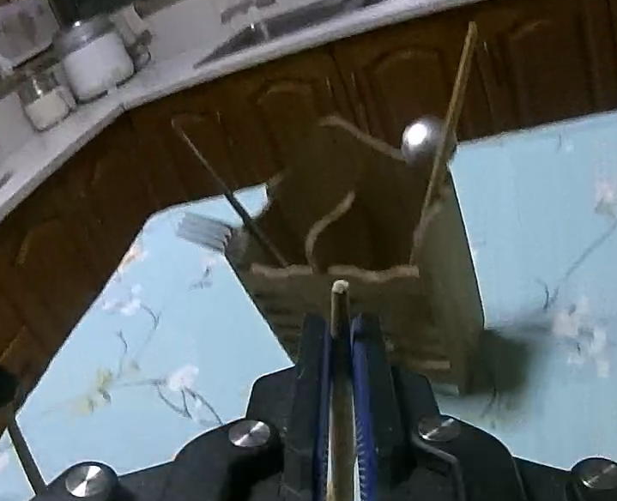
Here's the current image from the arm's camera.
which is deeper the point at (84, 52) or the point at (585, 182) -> the point at (84, 52)
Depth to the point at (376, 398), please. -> around 0.09 m
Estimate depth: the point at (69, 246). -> around 1.34 m
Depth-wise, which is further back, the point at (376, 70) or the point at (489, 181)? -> the point at (376, 70)
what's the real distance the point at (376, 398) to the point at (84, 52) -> around 1.99 m
